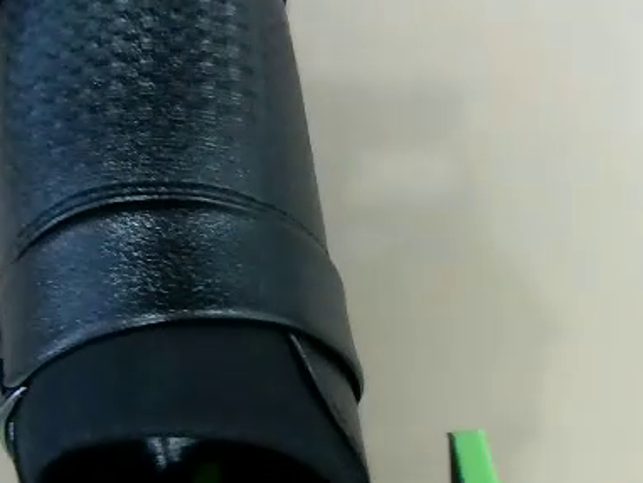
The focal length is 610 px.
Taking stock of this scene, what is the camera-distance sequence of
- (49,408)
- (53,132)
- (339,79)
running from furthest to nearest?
(339,79) → (53,132) → (49,408)

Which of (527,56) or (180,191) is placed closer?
(180,191)

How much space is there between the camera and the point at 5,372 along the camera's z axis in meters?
0.10

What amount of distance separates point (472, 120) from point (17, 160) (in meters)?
0.13

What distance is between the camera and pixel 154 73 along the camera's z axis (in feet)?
0.37

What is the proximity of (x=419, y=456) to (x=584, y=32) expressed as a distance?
151mm

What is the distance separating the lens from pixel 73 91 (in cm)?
11.1

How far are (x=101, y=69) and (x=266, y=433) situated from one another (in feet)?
0.25

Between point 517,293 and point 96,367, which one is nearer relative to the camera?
point 96,367

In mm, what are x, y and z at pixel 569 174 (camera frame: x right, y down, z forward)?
(80, -23, 186)

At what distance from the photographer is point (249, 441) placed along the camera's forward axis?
0.09m

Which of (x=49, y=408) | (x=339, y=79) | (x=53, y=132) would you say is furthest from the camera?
(x=339, y=79)

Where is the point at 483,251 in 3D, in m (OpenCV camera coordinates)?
(0.051, 0.003, 0.186)

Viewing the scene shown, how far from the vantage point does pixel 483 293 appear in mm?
188

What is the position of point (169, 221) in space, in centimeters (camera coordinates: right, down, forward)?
(-2.6, -0.4, 10.3)

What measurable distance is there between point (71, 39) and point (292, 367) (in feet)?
0.26

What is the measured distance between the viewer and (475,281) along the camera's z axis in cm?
18.7

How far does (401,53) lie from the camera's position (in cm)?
17.6

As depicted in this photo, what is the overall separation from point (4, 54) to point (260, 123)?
0.06 meters

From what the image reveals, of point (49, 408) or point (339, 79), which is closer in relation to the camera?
point (49, 408)

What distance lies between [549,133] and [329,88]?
0.07m

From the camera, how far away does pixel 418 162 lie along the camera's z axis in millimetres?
181

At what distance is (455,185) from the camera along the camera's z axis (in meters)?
0.18
